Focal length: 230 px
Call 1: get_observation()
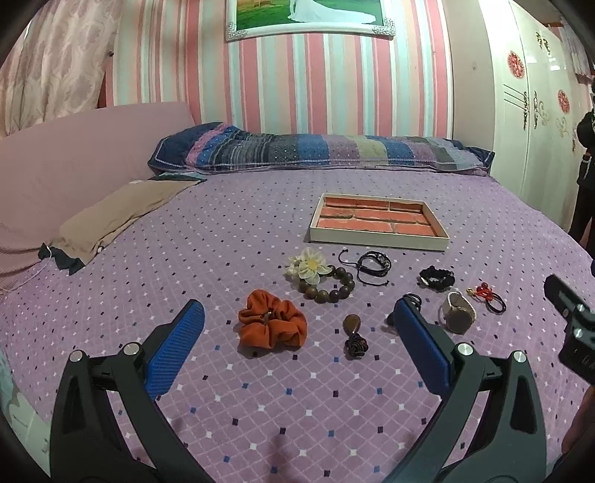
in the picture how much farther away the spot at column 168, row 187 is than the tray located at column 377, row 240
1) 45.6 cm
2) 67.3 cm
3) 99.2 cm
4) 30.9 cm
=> 1) 45.6 cm
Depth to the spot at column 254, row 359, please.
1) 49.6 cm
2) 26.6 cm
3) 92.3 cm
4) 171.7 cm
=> 2) 26.6 cm
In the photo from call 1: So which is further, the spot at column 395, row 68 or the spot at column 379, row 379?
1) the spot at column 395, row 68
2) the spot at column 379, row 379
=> 1) the spot at column 395, row 68
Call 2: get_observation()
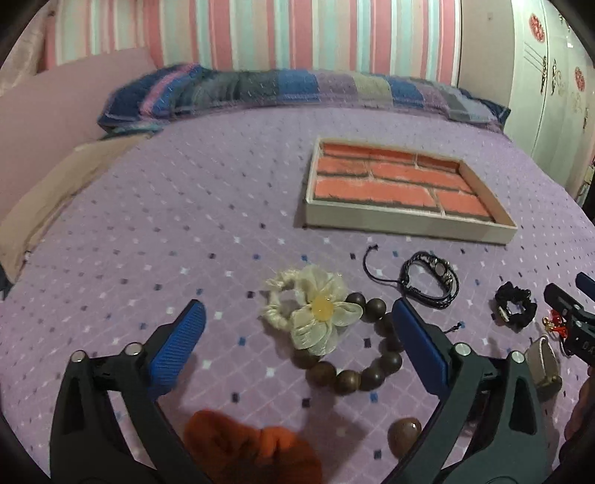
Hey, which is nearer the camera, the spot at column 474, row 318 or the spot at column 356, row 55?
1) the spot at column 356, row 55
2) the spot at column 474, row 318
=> 2) the spot at column 474, row 318
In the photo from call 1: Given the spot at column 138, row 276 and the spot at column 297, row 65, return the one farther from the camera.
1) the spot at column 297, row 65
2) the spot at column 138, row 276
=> 1) the spot at column 297, row 65
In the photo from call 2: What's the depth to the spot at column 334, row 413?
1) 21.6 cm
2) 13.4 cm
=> 2) 13.4 cm
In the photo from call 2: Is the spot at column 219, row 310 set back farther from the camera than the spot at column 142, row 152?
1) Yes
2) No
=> 2) No
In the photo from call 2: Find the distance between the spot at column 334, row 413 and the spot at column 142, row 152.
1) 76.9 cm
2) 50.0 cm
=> 1) 76.9 cm
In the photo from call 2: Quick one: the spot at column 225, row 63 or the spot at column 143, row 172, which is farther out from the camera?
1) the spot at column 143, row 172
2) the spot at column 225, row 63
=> 2) the spot at column 225, row 63
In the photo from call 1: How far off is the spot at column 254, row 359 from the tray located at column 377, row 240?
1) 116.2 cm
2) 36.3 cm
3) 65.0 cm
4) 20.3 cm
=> 2) 36.3 cm
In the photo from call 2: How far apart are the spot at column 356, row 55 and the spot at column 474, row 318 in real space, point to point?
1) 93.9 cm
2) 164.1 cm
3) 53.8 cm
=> 2) 164.1 cm
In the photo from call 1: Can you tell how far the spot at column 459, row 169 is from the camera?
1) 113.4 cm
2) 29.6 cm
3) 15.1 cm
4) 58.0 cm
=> 1) 113.4 cm
